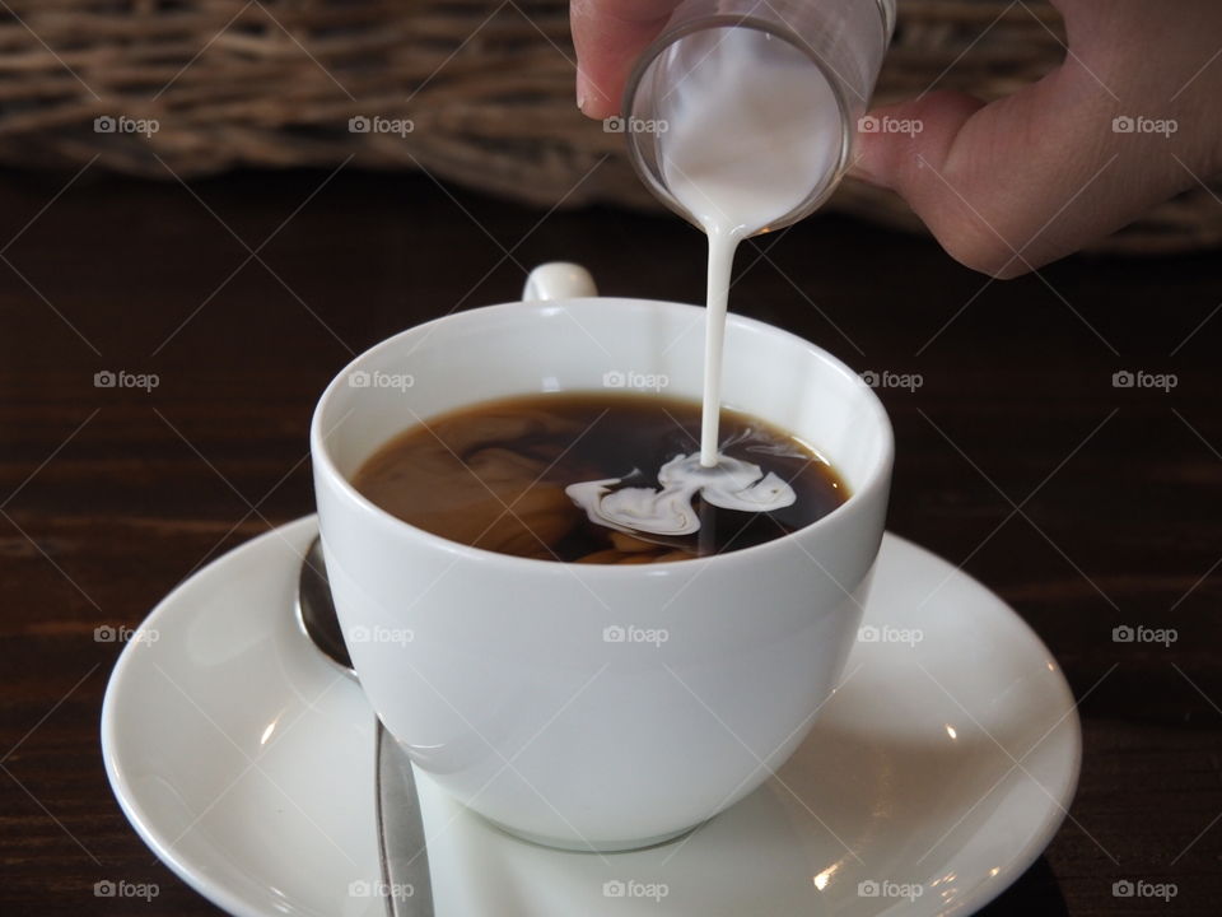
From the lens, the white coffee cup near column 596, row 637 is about 28.3 centimetres away.
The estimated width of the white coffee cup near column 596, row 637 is 8.1 centimetres.
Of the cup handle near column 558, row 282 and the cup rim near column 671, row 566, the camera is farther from the cup handle.
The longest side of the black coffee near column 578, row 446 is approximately 7.7 centimetres.
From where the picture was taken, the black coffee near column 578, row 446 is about 34.9 centimetres away.
